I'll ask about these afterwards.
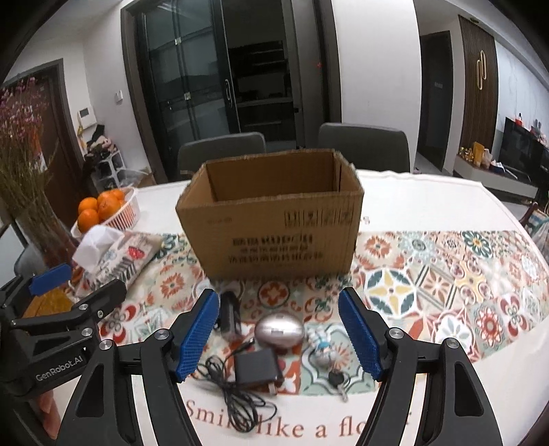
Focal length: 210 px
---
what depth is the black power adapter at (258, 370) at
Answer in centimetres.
19.9
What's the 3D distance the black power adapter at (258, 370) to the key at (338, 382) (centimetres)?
9.4
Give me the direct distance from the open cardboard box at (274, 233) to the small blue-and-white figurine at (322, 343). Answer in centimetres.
14.6
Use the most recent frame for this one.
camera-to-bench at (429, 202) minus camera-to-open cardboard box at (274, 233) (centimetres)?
18.9
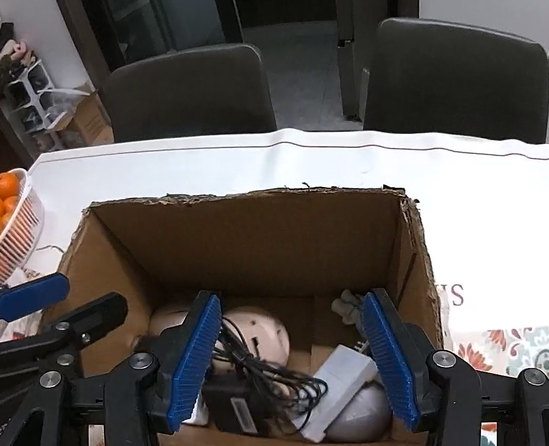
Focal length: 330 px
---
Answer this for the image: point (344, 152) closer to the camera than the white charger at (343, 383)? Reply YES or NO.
NO
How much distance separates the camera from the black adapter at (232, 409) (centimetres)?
21.0
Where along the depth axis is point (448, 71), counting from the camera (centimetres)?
49.9
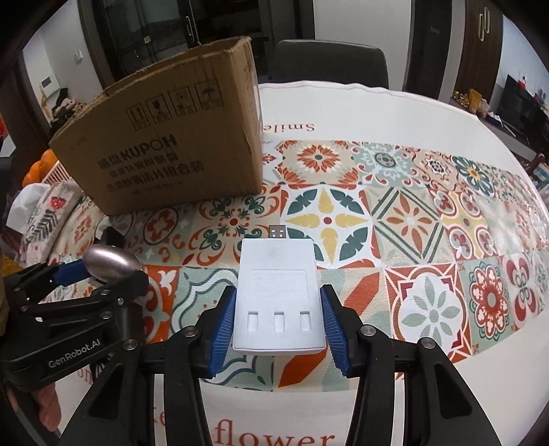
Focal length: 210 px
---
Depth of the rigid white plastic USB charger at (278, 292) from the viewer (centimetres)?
11.6
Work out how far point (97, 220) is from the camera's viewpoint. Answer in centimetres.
23.8
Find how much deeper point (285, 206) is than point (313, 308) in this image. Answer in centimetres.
10.2
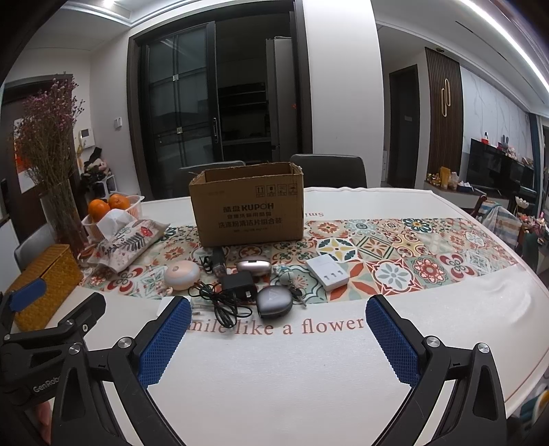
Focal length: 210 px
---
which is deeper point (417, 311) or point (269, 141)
point (269, 141)
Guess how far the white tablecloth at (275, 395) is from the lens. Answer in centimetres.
18.9
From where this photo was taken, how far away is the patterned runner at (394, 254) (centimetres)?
40.2
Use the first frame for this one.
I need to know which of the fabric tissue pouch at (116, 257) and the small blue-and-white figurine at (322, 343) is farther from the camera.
fabric tissue pouch
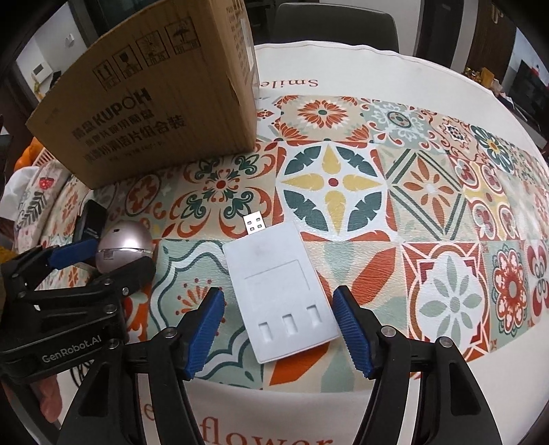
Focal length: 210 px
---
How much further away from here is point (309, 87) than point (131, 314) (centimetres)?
9.2
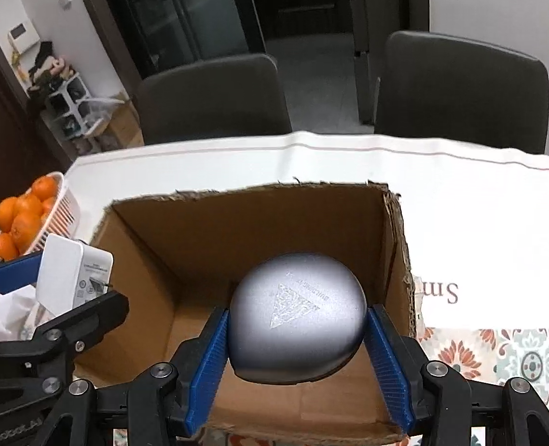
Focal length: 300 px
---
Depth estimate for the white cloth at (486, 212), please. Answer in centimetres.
30.7
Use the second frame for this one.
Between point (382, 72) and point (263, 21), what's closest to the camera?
point (382, 72)
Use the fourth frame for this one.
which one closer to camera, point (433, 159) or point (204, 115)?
point (204, 115)
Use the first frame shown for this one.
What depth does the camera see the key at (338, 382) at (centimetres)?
19.4
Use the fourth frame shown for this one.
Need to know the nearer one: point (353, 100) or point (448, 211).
point (448, 211)
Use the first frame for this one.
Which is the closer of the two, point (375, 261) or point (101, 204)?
point (375, 261)
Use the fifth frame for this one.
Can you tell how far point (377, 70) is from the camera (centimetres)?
24.5
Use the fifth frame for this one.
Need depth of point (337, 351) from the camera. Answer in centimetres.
11.0
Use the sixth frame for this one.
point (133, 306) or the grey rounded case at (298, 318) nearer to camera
grey rounded case at (298, 318)
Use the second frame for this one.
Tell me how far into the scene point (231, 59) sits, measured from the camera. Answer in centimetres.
50.1
